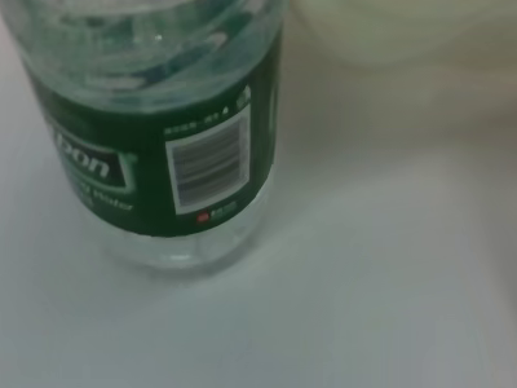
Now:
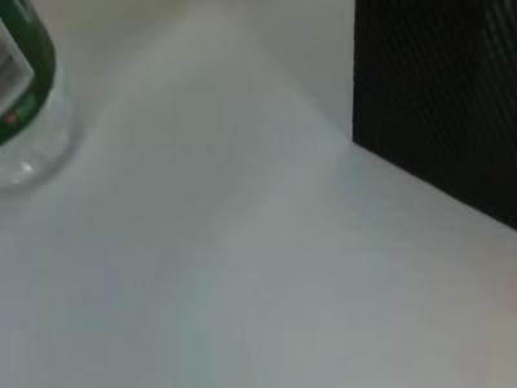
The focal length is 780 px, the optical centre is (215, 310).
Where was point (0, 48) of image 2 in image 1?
[234, 152]
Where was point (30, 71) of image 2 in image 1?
[246, 180]
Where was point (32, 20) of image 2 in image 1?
[272, 129]
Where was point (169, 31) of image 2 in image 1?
[387, 174]
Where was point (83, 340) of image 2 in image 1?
out of view
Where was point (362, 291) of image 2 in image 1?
out of view
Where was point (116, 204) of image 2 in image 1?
[262, 337]
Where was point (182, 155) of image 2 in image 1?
[352, 315]
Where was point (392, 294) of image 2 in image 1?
out of view
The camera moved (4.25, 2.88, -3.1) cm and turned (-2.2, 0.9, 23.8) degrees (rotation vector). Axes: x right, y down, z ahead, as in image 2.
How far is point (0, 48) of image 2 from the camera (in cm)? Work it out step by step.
Match in image 1: (234, 152)
Lens distortion: small
Corrected for the turn = (234, 152) rotated by (2.2, -0.9, -23.8) degrees = (150, 130)
Shift in x = 150 - 0 = 150 px
Pixels from centre = 150 - 215 = -65 px
Depth = (focal length * move right - pixels from centre * move ahead) / shift = (780 * 4.25 - (-65) * (-3.1)) / 150 = (3315 - 201.5) / 150 = 3113.5 / 150 = 20.8 cm
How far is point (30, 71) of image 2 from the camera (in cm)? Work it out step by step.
Match in image 1: (246, 180)
Lens distortion: small
Corrected for the turn = (246, 180) rotated by (2.2, -0.9, -23.8) degrees = (173, 151)
Shift in x = 173 - 30 = 143 px
Pixels from centre = 173 - 215 = -42 px
Depth = (focal length * move right - pixels from centre * move ahead) / shift = (780 * 4.25 - (-42) * (-3.1)) / 143 = (3315 - 130.2) / 143 = 3184.8 / 143 = 22.3 cm
